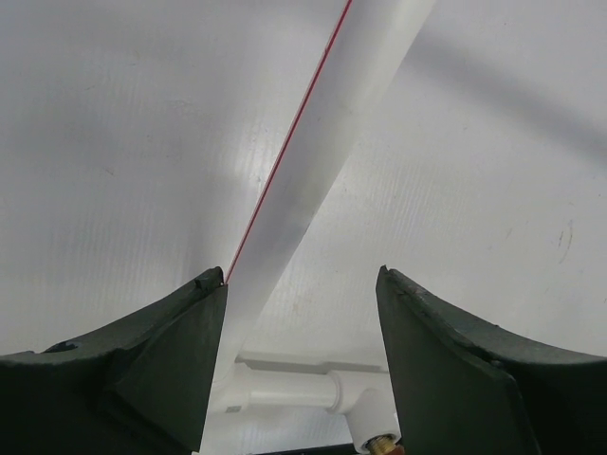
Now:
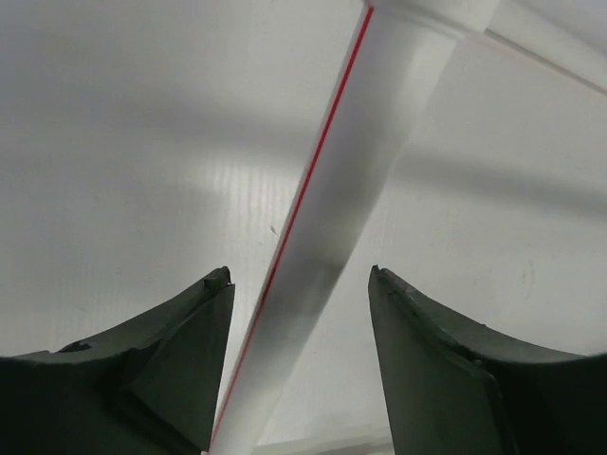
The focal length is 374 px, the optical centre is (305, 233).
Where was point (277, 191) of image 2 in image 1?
hidden
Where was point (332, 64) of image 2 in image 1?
out of view
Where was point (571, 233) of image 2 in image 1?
out of view
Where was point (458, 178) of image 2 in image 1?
[507, 109]
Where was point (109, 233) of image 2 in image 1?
[139, 91]
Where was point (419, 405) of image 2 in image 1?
on the gripper
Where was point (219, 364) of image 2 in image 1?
on the gripper
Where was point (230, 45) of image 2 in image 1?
out of view
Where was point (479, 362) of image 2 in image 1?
on the gripper
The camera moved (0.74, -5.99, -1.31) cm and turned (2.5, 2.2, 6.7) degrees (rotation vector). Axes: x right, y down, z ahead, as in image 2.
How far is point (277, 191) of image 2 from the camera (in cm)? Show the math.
Match in image 1: hidden, so can't triangulate
Depth ≈ 26.4 cm
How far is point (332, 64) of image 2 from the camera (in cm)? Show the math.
Match in image 1: out of view, so can't triangulate
Depth ≈ 26.3 cm
